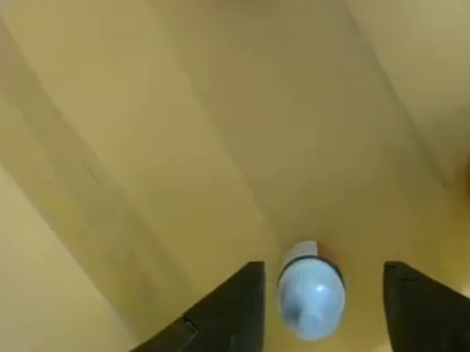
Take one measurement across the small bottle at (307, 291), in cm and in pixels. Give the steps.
True size ≈ 1.6 cm
Opposite edges: (278, 291), (344, 291)
Apparent size = 344 − 278 = 66 px
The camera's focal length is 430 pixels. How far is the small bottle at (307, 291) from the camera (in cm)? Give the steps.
Distance = focal length × true size ÷ apparent size = 430 × 1.6 ÷ 66 = 10.4 cm
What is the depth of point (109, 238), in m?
0.14
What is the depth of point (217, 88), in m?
0.14
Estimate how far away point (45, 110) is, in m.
0.14
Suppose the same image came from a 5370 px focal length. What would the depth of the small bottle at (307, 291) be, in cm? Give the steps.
Distance = focal length × true size ÷ apparent size = 5370 × 1.6 ÷ 66 = 130.2 cm
